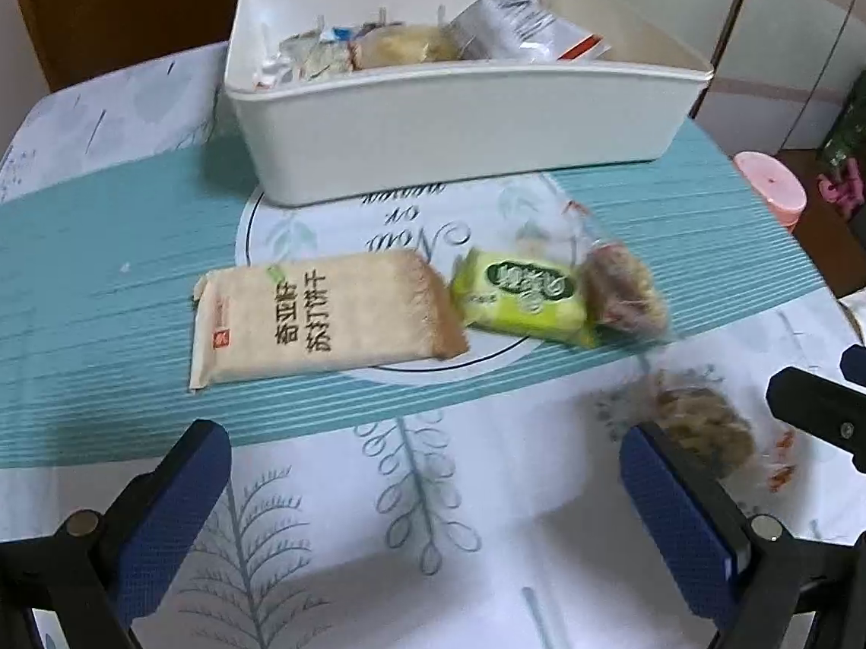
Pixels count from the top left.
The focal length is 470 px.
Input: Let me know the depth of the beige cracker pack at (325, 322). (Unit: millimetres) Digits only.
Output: 212
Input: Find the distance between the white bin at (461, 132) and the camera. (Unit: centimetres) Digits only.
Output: 25.4
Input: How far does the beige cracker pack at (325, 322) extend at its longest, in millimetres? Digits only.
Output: 127
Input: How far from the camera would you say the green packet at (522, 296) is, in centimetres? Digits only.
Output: 22.2
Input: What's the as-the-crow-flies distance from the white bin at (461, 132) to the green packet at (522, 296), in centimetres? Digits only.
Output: 10.1
